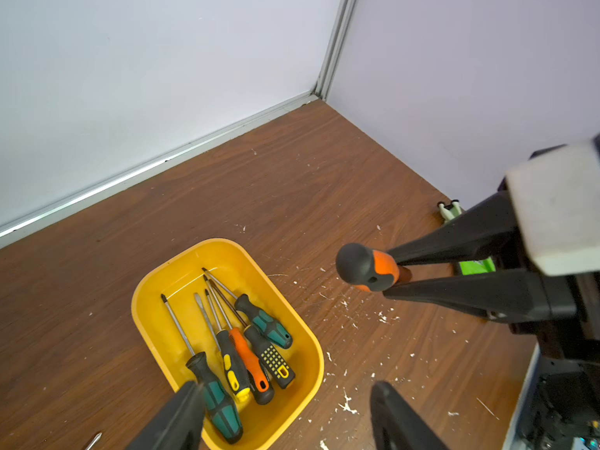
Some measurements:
Input: teleop check: sideways distance from claw to the black-handled screwdriver located at [219, 403] (m)? Answer in JSON. Use signs: + is right.
Output: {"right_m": -0.078}
Input: teleop check: sideways distance from claw to the orange-and-black screwdriver located at [367, 268] (m)? Answer in JSON. Use signs: + is right.
Output: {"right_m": 0.046}
Input: Give me the range from the camera to the orange-and-black screwdriver located at [367, 268]. Report lengths in m. Answer in JSON.
Output: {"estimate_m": 0.143}
Input: From the fingertips, how far forward (along the gripper axis) is the black-handled screwdriver located at [219, 403] (m)? Answer in JSON.
Output: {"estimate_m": 0.136}
